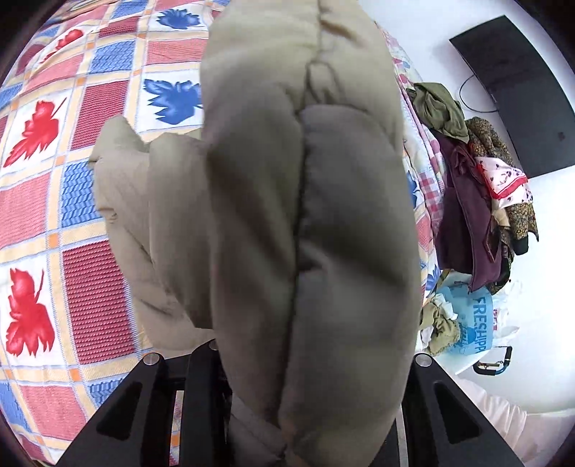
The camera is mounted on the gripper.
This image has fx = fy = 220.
> Could you estimate how far the blue bag at (471, 320) is from the camera (centimeters)?
59.6
> Could you estimate how far the surface at (440, 213) is from the camera (centimeters)?
53.8
> Could you estimate how far the surface at (126, 140) is from the camera (centimeters)?
14.5
> Could you estimate how far the surface at (131, 353) is from the camera (centimeters)?
20.0
> Could you estimate how far the surface at (435, 214) is from the camera (centimeters)?
54.8
> Could you estimate how far the surface at (253, 260) is from the camera (centimeters)?
6.0
